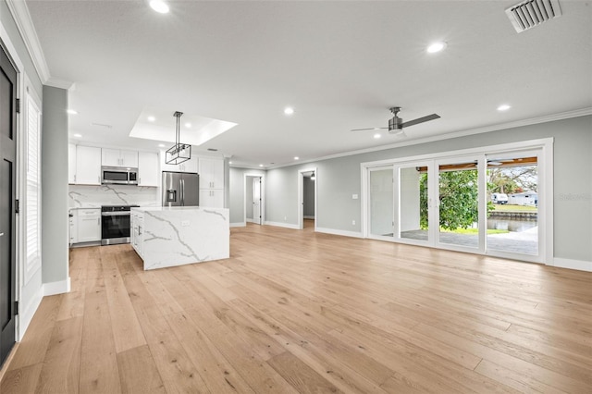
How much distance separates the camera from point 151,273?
149 inches

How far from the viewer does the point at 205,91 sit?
3312mm

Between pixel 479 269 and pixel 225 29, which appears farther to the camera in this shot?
pixel 479 269

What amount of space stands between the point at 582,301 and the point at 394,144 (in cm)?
443

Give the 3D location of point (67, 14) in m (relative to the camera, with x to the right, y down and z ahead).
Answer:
(-1.71, -1.36, 1.93)

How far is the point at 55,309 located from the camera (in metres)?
2.55

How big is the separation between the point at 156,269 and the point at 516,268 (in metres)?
5.58

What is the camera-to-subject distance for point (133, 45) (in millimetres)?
2312

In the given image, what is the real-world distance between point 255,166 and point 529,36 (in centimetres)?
928

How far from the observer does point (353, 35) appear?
216 cm

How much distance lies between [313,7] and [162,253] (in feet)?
12.5

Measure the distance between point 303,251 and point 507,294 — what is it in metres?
3.32

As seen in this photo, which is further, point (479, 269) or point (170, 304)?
point (479, 269)

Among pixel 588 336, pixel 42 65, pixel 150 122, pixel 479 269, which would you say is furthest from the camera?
pixel 150 122

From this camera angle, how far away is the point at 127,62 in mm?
2604

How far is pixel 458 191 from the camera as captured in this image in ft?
18.0

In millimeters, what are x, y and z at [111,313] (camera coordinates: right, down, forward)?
(-1758, 1106, 2467)

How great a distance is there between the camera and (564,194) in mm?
4152

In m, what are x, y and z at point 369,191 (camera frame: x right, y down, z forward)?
(2.05, -0.14, 7.21)

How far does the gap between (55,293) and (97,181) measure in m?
4.15

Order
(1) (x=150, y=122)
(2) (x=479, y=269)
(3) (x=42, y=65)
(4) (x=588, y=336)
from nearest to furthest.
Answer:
(4) (x=588, y=336), (3) (x=42, y=65), (2) (x=479, y=269), (1) (x=150, y=122)

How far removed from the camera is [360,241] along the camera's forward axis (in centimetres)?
661

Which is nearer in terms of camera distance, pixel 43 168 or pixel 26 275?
pixel 26 275
